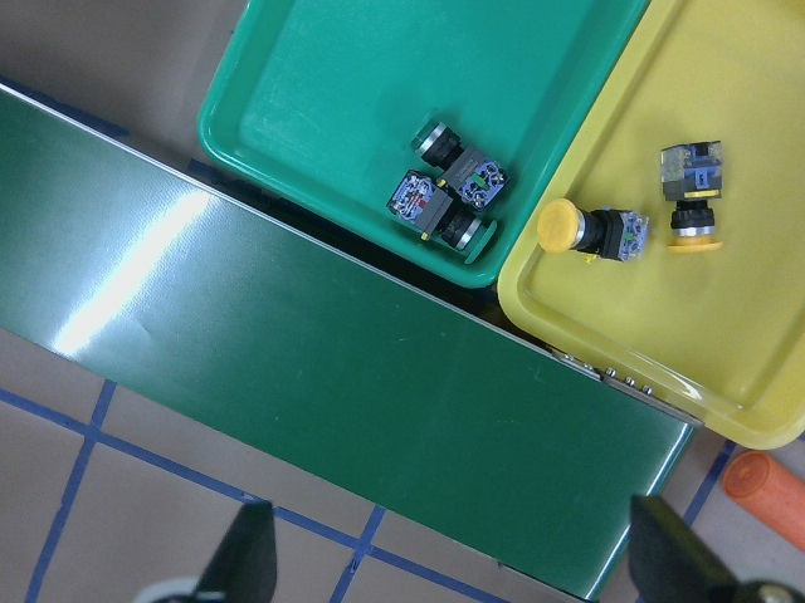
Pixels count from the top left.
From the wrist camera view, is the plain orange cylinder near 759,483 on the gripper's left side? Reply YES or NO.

NO

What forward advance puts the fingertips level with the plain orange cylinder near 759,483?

28.1 cm ahead.

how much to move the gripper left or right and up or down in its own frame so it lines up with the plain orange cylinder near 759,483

Shift 26.1 cm right and 11.5 cm down.

